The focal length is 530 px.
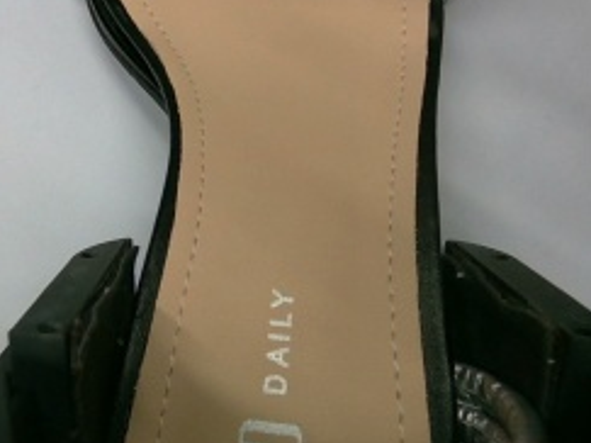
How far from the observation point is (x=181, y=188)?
0.082 meters

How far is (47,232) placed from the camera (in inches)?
4.87

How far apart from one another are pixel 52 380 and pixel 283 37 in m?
0.085

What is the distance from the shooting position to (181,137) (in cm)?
10.2

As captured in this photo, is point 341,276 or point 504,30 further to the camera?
point 504,30

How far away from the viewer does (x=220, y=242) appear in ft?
0.258

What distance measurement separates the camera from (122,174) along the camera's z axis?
0.418ft

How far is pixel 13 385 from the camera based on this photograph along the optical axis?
6.3 cm

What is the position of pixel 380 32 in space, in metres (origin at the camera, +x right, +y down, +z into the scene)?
(0.018, -0.041, 0.118)

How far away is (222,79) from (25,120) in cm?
5.6

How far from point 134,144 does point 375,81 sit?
0.194 feet

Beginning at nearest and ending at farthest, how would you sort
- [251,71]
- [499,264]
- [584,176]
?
1. [499,264]
2. [251,71]
3. [584,176]

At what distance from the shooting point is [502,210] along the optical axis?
0.430 feet

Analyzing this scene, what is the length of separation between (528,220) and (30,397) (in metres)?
0.113

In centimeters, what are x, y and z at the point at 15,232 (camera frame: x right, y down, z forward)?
(-6.9, 0.3, 12.3)

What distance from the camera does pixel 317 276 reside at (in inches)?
3.06

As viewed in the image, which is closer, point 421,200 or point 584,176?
point 421,200

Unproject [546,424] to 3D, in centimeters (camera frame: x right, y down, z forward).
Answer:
(3.2, 2.7, 7.2)

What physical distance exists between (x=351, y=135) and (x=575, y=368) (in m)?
0.057

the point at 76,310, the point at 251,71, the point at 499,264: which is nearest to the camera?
the point at 76,310

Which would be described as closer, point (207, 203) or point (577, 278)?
point (207, 203)

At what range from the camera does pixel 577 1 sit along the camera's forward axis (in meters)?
0.142
